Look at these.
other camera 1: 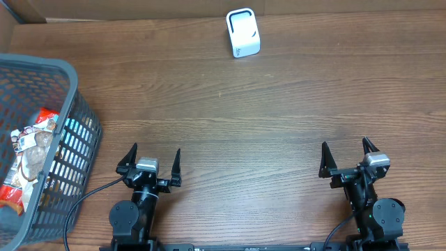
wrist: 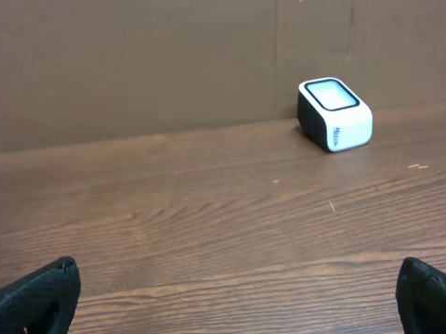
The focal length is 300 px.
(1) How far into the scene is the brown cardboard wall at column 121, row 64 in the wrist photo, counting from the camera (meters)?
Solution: 0.568 m
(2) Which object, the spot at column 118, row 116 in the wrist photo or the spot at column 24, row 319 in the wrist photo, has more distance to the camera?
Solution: the spot at column 118, row 116 in the wrist photo
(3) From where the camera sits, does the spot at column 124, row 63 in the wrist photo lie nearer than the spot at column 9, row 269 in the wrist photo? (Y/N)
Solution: N
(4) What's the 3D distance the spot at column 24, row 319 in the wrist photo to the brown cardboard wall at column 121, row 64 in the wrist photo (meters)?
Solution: 0.562 m
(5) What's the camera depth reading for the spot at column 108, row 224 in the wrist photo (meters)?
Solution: 0.387 m
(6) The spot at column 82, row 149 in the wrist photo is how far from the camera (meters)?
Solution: 0.589 m
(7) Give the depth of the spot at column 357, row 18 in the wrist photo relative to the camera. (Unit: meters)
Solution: 0.555 m
